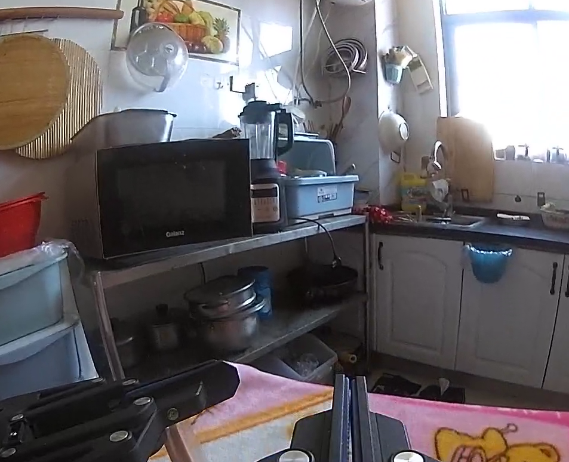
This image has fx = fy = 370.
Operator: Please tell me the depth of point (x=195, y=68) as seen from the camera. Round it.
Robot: 1.3 metres
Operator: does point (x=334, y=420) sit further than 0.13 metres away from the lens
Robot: No
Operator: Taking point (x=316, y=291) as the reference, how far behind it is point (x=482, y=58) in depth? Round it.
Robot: 0.3 metres
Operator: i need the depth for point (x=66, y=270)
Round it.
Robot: 0.8 metres
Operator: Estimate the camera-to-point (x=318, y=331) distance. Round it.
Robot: 1.6 metres
